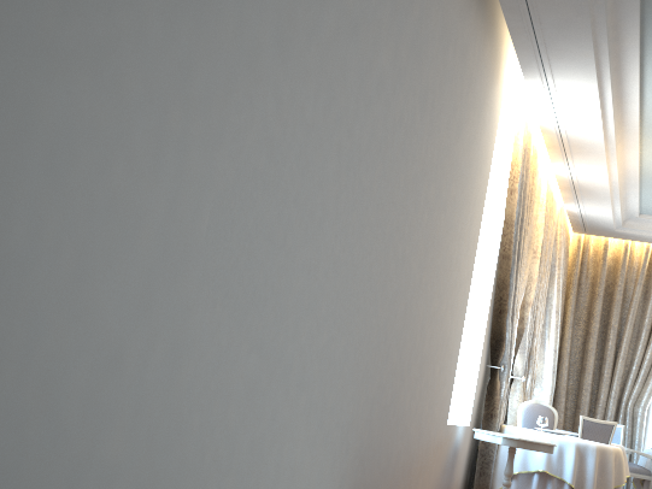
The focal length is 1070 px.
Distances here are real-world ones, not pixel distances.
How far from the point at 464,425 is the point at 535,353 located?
361 centimetres

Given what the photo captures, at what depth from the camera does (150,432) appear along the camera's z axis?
393 cm

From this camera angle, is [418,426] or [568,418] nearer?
[418,426]

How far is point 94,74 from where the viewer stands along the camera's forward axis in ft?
10.5

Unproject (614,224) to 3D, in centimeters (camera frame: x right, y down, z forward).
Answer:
(440, -30, 1632)

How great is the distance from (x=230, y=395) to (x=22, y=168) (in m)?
1.97

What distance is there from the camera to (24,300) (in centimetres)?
302

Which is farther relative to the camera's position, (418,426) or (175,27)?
(418,426)

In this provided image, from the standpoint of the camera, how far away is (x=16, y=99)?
284 cm

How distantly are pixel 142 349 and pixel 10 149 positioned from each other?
1128 millimetres

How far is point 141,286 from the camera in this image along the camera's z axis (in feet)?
12.1

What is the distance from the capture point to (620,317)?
17183 millimetres

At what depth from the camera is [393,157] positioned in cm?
669

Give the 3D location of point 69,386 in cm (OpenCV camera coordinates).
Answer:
(-80, 44, 333)

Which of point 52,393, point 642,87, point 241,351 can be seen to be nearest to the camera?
point 52,393

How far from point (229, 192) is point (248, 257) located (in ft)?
1.34

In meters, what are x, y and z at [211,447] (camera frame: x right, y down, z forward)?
(-0.48, 0.85, 4.51)

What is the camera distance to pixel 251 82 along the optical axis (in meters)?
4.35

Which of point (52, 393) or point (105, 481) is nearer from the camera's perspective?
point (52, 393)

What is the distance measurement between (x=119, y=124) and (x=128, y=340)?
76 cm

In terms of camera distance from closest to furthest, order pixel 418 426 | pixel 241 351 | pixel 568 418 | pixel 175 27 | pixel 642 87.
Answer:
1. pixel 175 27
2. pixel 241 351
3. pixel 418 426
4. pixel 642 87
5. pixel 568 418

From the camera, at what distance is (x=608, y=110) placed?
35.1 feet

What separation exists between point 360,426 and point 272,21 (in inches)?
127
